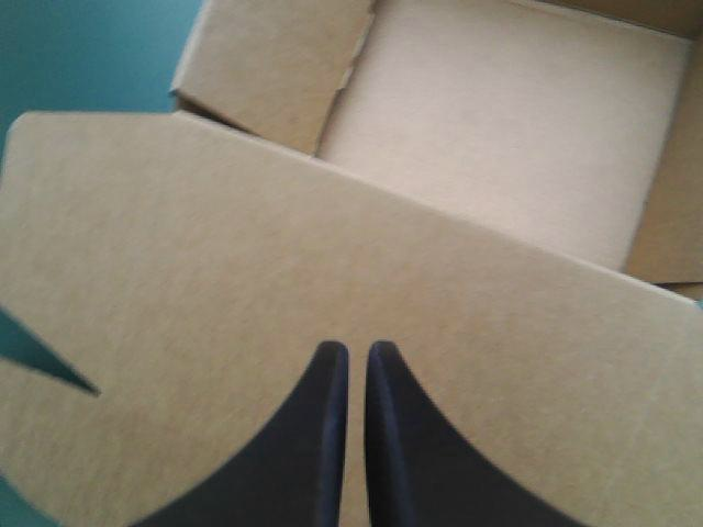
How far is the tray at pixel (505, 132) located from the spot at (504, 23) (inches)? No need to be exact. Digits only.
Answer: 3
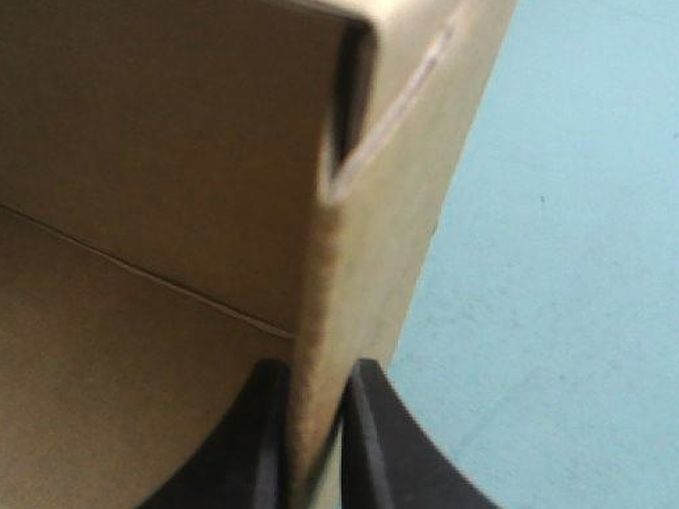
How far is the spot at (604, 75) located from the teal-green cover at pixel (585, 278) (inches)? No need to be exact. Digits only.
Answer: 5
